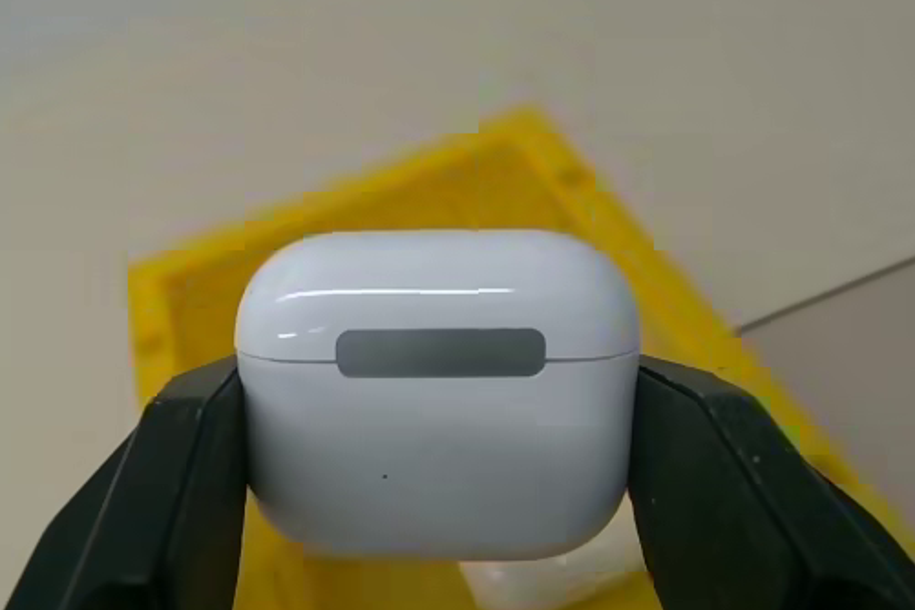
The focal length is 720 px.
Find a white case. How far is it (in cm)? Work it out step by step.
Pixel: (435, 457)
Opposite edges: (245, 396), (634, 396)
Size in pixels = 634 − 245 = 389 px
Real size ≈ 4.6 cm
Depth = focal length × real size / size in pixels = 720 × 4.6 / 389 = 8.5 cm
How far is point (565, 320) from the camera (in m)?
0.081
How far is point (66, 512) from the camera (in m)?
0.065
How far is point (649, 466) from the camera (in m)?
0.084
